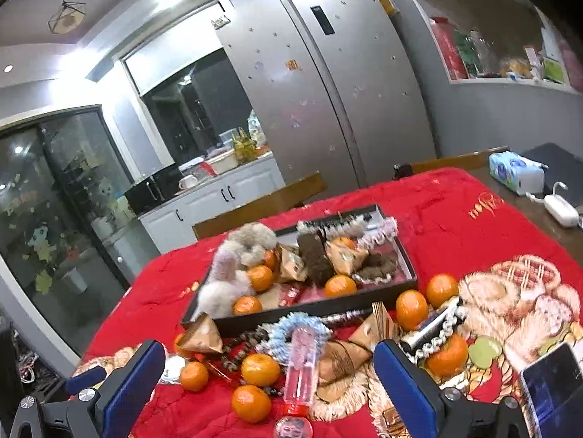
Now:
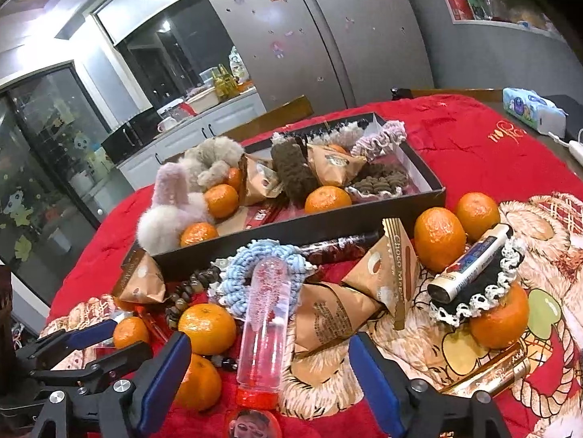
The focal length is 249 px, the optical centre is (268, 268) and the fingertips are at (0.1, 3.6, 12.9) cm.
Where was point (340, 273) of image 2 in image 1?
[347, 334]
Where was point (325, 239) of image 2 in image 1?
[338, 312]
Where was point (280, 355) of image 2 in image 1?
[310, 385]
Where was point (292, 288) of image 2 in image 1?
[317, 344]
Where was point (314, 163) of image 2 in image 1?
[331, 257]
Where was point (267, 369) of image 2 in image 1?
[303, 392]
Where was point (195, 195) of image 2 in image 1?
[240, 272]
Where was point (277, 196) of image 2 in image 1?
[304, 280]
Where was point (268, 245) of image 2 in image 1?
[301, 316]
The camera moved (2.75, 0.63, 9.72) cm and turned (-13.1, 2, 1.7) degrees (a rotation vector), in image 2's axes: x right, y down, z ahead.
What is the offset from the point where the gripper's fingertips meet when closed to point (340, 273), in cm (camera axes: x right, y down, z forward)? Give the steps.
Match in image 1: (347, 334)
Lens distortion: small
With the camera's turn undone = (347, 334) rotated by (13.1, -2, -1.7) degrees = (336, 273)
Shift in x = 336 - 340 = -4 px, too small to triangulate
Estimated depth ≈ 17.3 cm
Right of the camera = (x - centre x) * depth / focal length = (340 - 268) * 17.3 / 249 = 5.0 cm
Down from the camera = (y - centre y) * depth / focal length = (273 - 268) * 17.3 / 249 = 0.3 cm
From the fingertips = (right, down, depth) - fingertips = (5.0, 0.3, 17.3) - (0.1, 3.6, 12.9) = (4.9, -3.3, 4.4) cm
Between the fingers? no
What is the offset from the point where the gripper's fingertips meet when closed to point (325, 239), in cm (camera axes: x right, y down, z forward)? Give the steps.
Match in image 1: (338, 312)
Lens distortion: too large to triangulate
Estimated depth ≈ 17.7 cm
Right of the camera = (x - centre x) * depth / focal length = (325 - 268) * 17.7 / 249 = 4.1 cm
Down from the camera = (y - centre y) * depth / focal length = (239 - 268) * 17.7 / 249 = -2.1 cm
From the fingertips = (right, down, depth) - fingertips = (4.1, -2.1, 17.7) - (0.1, 3.6, 12.9) = (4.0, -5.7, 4.8) cm
Between the fingers? no
